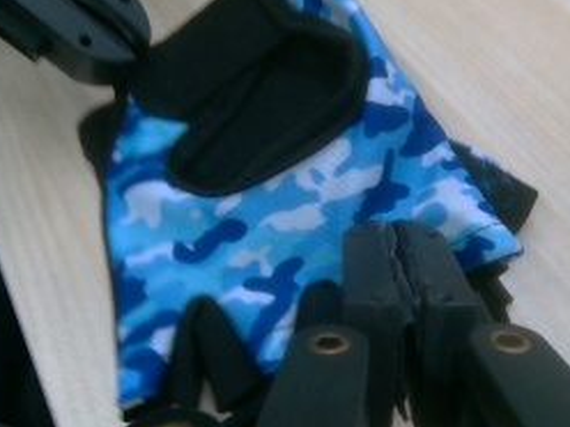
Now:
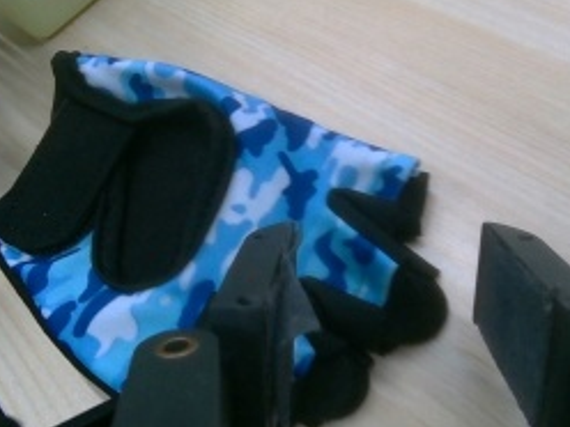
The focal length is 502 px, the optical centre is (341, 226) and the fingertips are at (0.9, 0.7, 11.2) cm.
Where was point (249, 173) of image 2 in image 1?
[349, 148]
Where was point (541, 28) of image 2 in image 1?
out of view
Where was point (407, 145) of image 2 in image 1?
[512, 157]
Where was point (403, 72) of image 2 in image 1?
[526, 76]
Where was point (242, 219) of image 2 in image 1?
[312, 188]
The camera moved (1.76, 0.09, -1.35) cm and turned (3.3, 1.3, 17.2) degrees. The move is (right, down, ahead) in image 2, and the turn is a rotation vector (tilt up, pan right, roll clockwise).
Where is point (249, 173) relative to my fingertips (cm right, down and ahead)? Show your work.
Same point in image 1: (349, 148)
Lens distortion: small
With the camera's turn undone = (349, 148) rotated by (-3.3, -1.3, -17.2) degrees = (319, 180)
Shift in x = 319 - 249 = 70 px
Pixels from centre = 319 - 341 = -22 px
Depth = (focal length * move right - pixels from centre * move ahead) / shift = (502 * 1.76 - (-22) * (-1.35)) / 70 = (883.52 - 29.7) / 70 = 853.82 / 70 = 12.2 cm
Right of the camera = (x - centre x) * depth / focal length = (249 - 341) * 12.2 / 502 = -2.2 cm
Down from the camera = (y - centre y) * depth / focal length = (173 - 226) * 12.2 / 502 = -1.3 cm
Offset = (right, down, depth) - fingertips = (-2.2, -1.3, 12.2) - (0.9, 0.7, 11.2) = (-3.1, -2.0, 1.0) cm
If I closed now, would that point be between the fingertips? no
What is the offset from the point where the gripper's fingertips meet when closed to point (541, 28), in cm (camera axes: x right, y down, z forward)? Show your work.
Same point in image 1: out of view, so can't triangulate
Depth ≈ 16.8 cm
Right of the camera = (x - centre x) * depth / focal length = (541 - 341) * 16.8 / 502 = 6.7 cm
Down from the camera = (y - centre y) * depth / focal length = (28 - 226) * 16.8 / 502 = -6.6 cm
Offset = (right, down, depth) - fingertips = (6.7, -6.6, 16.8) - (0.9, 0.7, 11.2) = (5.8, -7.3, 5.6) cm
If I closed now, would that point be between the fingertips? no
